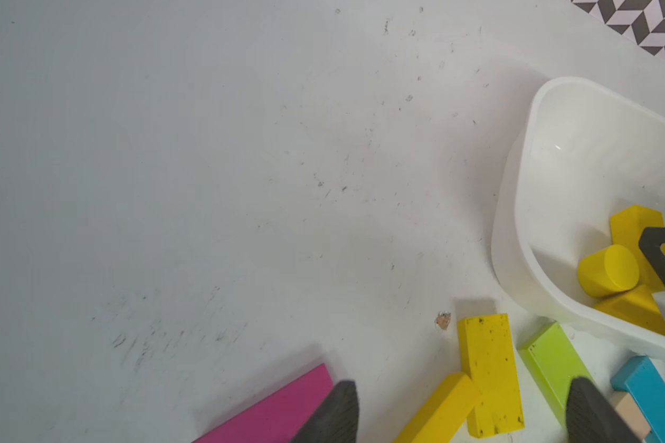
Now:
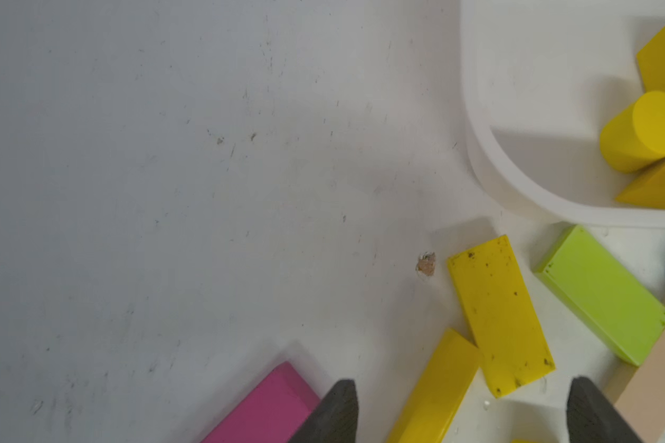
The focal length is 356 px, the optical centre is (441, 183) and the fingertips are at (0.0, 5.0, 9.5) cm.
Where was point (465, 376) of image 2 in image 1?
[466, 407]
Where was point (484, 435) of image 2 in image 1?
out of view
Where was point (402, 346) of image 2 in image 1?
[412, 377]
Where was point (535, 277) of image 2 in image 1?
[518, 354]
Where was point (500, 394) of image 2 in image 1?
[480, 436]
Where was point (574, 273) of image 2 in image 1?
[549, 357]
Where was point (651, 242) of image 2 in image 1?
[602, 354]
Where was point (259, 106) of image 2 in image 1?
[354, 169]
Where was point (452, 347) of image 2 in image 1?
[460, 382]
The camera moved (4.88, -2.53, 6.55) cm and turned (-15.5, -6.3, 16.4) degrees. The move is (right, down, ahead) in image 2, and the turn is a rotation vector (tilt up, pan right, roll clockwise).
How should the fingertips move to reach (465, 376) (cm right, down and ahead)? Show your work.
Match in image 1: (466, 407)
Lens distortion: small
Corrected for the turn = (466, 407) rotated by (15.5, 6.3, -16.4) degrees = (544, 275)
Disparity in y = 275 − 376 = -101 px
Pixels from centre = 275 − 183 = 92 px
Depth = (focal length × move down − pixels from centre × move ahead) ÷ disparity = (356 × (-2.53) − 92 × 6.55) ÷ (-101) = (-900.68 − 602.6) ÷ (-101) = -1503.28 ÷ (-101) = 14.9 cm
Right of the camera ≈ 1.0 cm
Down from the camera ≈ 7.6 cm
Offset = (right, down, depth) − fingertips = (1.0, 7.6, 14.9) − (0.0, 5.0, 9.5) = (1.0, 2.6, 5.4) cm
Between the fingers? no
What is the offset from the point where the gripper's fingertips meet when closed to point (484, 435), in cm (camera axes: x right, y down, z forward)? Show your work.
Match in image 1: out of view, so can't triangulate
Depth ≈ 16.5 cm
Right of the camera ≈ 1.9 cm
Down from the camera ≈ 11.0 cm
Offset = (right, down, depth) − fingertips = (1.9, 11.0, 16.5) − (0.0, 5.0, 9.5) = (1.9, 6.0, 7.0) cm
Between the fingers? no
